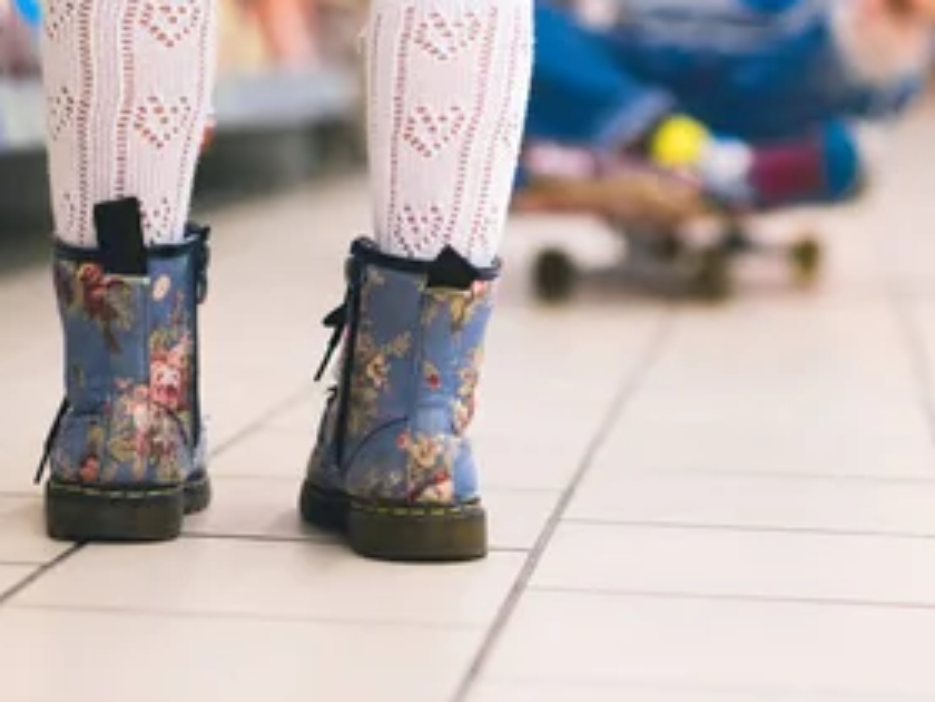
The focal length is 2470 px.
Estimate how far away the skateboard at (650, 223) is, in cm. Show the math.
Endpoints: (531, 258), (826, 254)
True span ≈ 37.0 cm
Span in the image = √((826 - 531)² + (258 - 254)²) = 295 px
Distance from the camera = focal length × true span / span in the image = 2470 × 37.0 / 295 = 309.8 cm
